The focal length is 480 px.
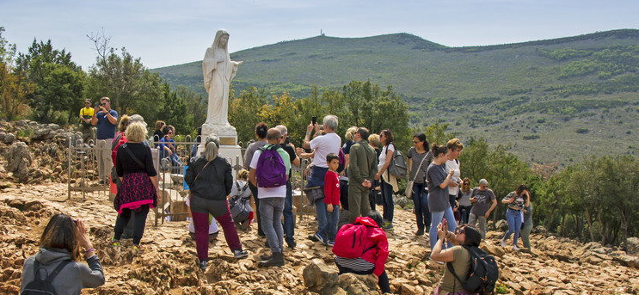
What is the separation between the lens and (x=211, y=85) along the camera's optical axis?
13.0 metres

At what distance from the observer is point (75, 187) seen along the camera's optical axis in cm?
943

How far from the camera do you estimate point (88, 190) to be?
9.52 meters

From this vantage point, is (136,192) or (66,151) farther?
(66,151)

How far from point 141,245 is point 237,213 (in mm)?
1447

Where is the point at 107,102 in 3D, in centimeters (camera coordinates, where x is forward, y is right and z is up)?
(992, -433, 92)

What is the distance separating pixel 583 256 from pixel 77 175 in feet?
43.8

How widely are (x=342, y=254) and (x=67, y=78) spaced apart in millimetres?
35563

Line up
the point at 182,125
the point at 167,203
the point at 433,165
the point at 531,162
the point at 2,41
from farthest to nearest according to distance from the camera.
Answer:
1. the point at 531,162
2. the point at 182,125
3. the point at 2,41
4. the point at 167,203
5. the point at 433,165

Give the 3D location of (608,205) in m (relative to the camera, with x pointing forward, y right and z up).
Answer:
(34.06, 20.32, -4.11)

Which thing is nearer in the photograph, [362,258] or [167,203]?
[362,258]

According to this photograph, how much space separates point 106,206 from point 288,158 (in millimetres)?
4323

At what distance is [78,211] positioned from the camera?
8164mm

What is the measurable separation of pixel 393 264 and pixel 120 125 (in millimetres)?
4709

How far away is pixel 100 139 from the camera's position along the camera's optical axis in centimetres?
1033

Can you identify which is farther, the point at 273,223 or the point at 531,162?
the point at 531,162

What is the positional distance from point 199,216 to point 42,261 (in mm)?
2454

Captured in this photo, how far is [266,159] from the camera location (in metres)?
6.08

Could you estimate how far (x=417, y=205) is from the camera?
8669mm

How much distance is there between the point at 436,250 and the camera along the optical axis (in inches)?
201

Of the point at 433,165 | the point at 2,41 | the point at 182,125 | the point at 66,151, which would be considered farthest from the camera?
the point at 182,125

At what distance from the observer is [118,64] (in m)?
35.0

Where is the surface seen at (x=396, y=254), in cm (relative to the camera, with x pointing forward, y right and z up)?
(744, 119, -164)
